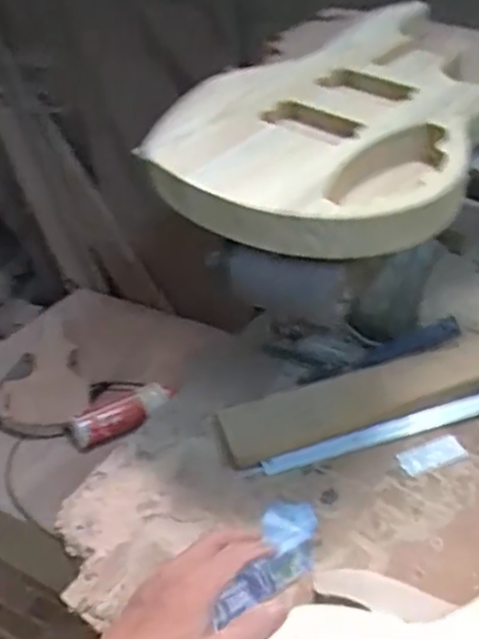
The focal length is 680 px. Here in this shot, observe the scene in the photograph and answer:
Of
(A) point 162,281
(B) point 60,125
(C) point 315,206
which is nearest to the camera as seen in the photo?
(C) point 315,206

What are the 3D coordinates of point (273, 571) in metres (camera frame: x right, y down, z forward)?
(0.033, 0.250, 0.663)

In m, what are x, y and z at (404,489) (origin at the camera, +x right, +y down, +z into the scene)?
(0.179, 0.184, 0.724)

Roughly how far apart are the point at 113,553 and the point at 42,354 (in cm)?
84.0

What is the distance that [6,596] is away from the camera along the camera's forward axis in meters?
1.430

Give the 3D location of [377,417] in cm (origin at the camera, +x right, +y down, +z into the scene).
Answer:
(16.1, 11.4, 78.3)

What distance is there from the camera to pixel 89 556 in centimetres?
70.6

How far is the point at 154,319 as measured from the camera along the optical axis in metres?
1.533

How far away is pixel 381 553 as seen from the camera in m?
0.675

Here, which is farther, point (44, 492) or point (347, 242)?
point (44, 492)

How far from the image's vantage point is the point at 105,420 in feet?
4.182

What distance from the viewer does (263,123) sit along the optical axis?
27.65 inches

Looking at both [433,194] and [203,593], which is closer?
[203,593]

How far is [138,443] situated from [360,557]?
29.2 cm

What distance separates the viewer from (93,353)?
1488 mm

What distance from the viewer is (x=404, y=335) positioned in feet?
2.721

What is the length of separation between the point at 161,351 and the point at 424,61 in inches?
33.84

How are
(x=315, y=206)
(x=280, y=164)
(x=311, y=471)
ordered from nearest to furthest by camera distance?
1. (x=315, y=206)
2. (x=280, y=164)
3. (x=311, y=471)

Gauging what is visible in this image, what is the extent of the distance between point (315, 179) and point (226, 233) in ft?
0.301

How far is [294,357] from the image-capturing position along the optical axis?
0.867 m

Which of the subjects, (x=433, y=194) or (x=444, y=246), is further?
(x=444, y=246)

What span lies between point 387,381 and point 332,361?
0.079 m

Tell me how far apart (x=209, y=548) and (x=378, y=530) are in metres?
0.261
